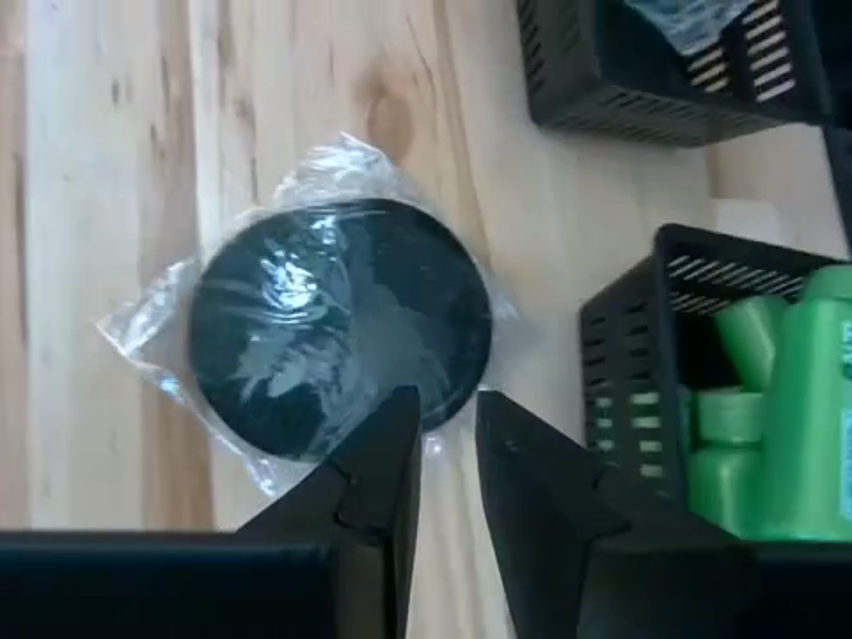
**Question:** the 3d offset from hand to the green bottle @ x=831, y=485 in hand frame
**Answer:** Go 4.1 inches right, 1.4 inches down and 1.1 inches forward.

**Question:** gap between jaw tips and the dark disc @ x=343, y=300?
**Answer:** About 2.9 inches.

